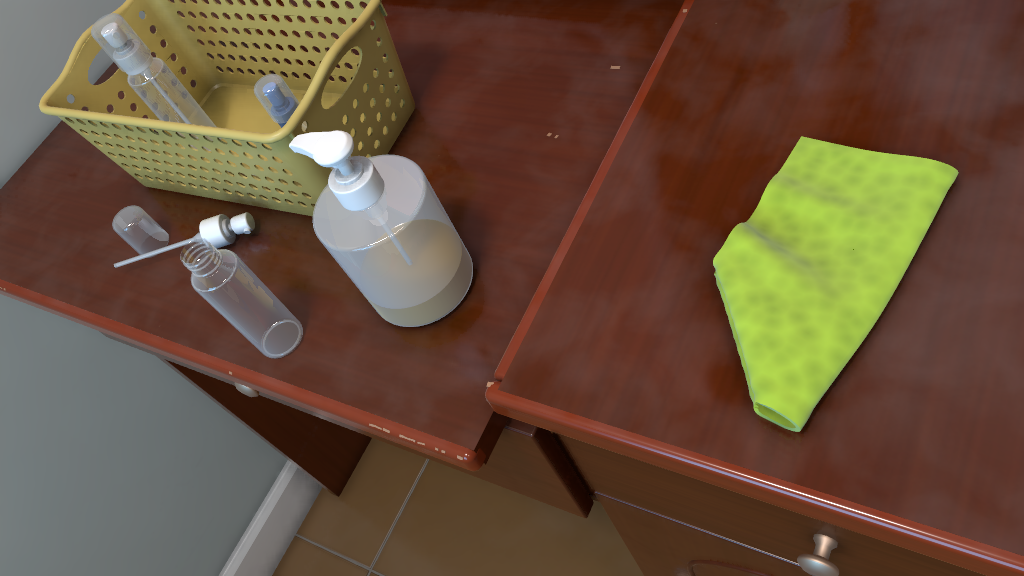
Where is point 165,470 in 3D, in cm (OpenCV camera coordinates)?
(-47.1, 24.8, 114.8)

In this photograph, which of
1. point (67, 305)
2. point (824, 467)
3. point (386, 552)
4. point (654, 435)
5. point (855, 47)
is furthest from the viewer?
point (386, 552)

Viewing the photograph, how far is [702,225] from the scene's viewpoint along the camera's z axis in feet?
1.705

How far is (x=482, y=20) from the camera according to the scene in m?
0.787

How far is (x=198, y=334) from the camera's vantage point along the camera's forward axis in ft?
2.191

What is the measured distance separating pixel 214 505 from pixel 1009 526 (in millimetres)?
1107

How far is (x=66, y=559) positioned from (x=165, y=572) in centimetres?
17.0

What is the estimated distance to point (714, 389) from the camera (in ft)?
1.498

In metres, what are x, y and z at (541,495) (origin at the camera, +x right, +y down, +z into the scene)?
(0.024, 0.169, 0.688)

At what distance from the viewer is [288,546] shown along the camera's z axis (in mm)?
1386

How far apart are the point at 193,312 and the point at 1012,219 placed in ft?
1.898

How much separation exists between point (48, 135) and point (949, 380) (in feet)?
2.904

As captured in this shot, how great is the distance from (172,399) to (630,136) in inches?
31.93

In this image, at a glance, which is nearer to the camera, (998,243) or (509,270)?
(998,243)

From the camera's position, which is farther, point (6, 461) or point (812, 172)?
point (6, 461)

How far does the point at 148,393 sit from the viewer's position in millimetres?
1096

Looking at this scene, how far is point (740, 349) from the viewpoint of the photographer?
0.459 metres

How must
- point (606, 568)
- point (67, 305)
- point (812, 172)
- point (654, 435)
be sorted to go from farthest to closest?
point (606, 568), point (67, 305), point (812, 172), point (654, 435)

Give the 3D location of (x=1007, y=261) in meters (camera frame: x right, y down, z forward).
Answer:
(0.263, -0.014, 0.448)

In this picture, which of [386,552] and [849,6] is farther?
[386,552]

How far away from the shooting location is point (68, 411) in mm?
1002

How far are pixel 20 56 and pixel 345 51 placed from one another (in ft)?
1.475

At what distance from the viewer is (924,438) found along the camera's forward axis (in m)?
0.410
